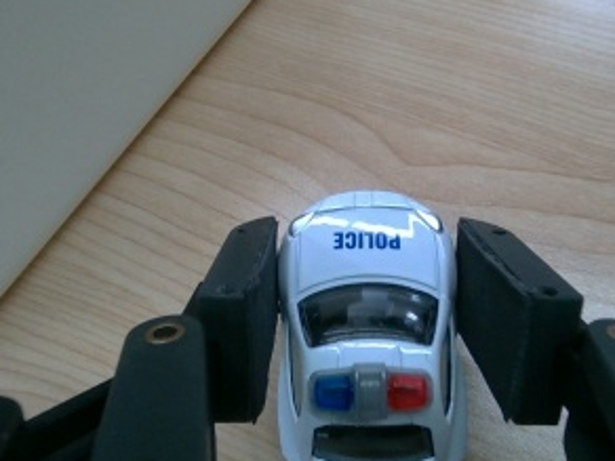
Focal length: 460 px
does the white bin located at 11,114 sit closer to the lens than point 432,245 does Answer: no
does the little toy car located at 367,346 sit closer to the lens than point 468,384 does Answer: yes
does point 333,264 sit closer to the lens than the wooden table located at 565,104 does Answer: yes
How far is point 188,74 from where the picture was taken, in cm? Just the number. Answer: 17.1
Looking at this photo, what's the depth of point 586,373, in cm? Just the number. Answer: 6.5
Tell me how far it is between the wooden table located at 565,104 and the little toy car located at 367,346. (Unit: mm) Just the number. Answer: 116
